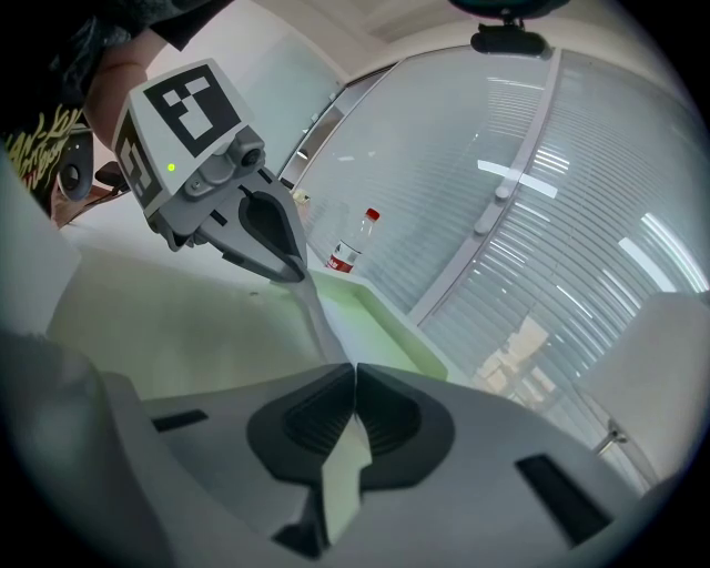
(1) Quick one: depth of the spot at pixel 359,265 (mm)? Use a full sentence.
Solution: The spot at pixel 359,265 appears at a camera distance of 513 mm.
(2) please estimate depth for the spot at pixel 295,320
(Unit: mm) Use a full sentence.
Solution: The spot at pixel 295,320 is at a depth of 232 mm.
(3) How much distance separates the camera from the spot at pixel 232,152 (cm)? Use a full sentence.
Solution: Relative to the camera, the spot at pixel 232,152 sits at a depth of 8.2 cm.
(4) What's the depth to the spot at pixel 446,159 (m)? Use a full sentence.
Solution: The distance from the camera to the spot at pixel 446,159 is 0.377 m.
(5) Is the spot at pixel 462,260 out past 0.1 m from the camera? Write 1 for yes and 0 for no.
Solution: 1
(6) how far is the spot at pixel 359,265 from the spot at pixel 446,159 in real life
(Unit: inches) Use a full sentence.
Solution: The straight-line distance between the spot at pixel 446,159 and the spot at pixel 359,265 is 16.2 in.
